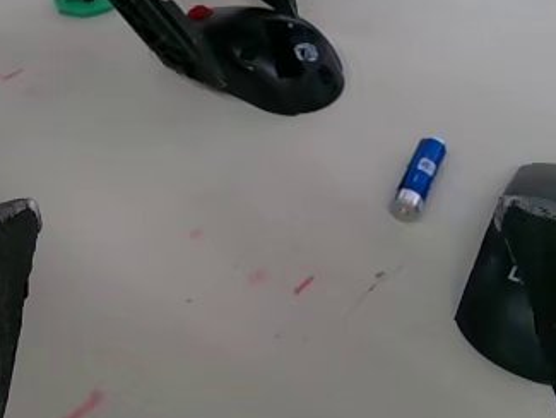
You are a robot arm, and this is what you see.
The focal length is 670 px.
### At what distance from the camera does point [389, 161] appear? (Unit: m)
It's about 0.325 m away.

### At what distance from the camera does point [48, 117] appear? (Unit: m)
It's about 0.345 m away.

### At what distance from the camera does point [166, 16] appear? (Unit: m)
It's about 0.337 m away.

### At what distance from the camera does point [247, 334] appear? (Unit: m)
It's about 0.257 m away.

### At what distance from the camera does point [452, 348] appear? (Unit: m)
It's about 0.255 m away.

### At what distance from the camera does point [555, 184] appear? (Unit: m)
It's about 0.297 m away.

